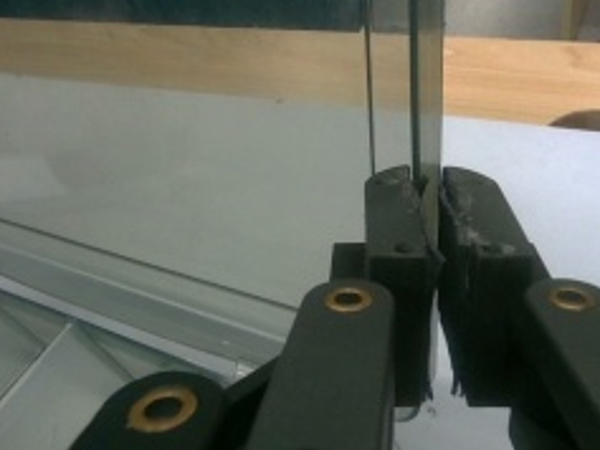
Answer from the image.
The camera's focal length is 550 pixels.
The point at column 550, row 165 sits 20.6 cm from the camera.
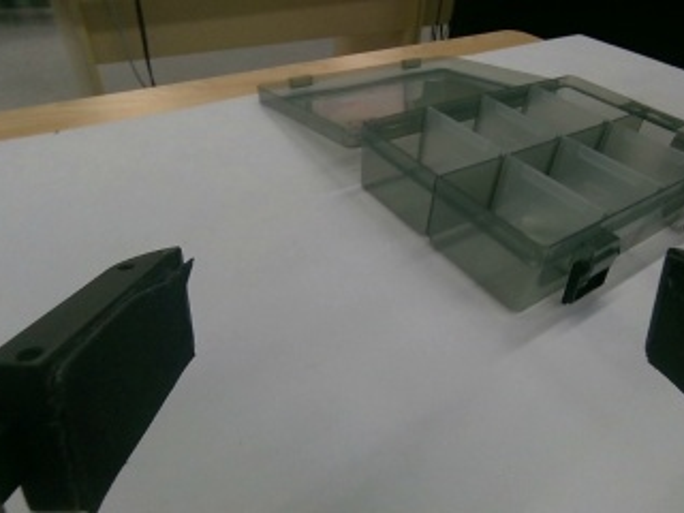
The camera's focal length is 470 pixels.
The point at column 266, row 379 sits 18.1 cm from the camera.
